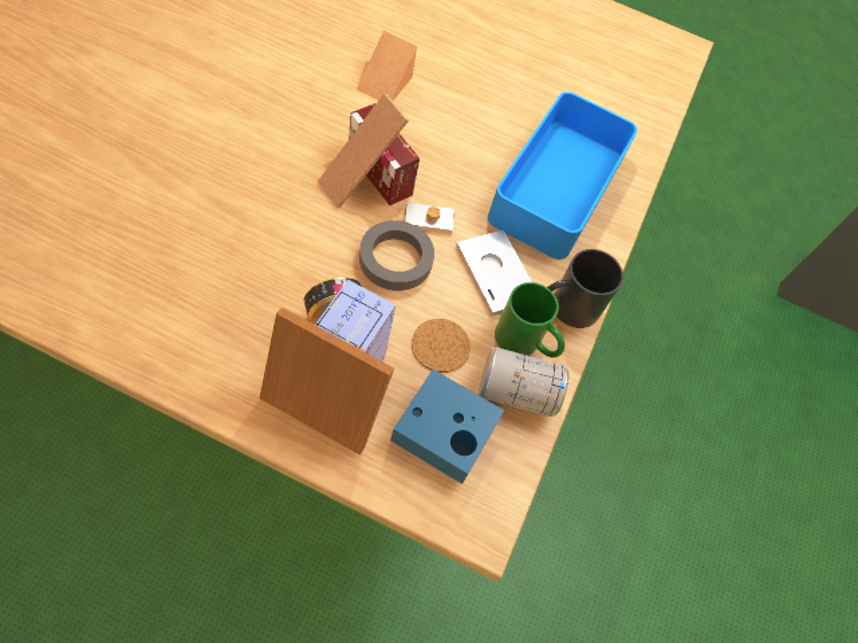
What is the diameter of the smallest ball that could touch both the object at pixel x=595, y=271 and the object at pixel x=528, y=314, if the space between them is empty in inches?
0.4
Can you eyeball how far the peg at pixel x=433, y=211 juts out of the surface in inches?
0.5
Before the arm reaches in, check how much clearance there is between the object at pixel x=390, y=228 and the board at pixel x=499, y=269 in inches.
1.7
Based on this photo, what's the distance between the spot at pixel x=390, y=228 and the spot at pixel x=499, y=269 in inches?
7.1
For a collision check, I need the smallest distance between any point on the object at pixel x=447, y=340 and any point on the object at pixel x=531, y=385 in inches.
1.1
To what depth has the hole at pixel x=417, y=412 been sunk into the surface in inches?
0.3
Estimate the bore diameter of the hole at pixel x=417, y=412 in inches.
0.6
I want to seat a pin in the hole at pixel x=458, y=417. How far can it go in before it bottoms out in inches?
0.5
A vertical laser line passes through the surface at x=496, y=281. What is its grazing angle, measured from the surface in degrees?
90
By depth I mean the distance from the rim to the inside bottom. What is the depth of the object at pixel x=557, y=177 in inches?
2.7
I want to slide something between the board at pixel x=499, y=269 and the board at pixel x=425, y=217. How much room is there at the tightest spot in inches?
0.9
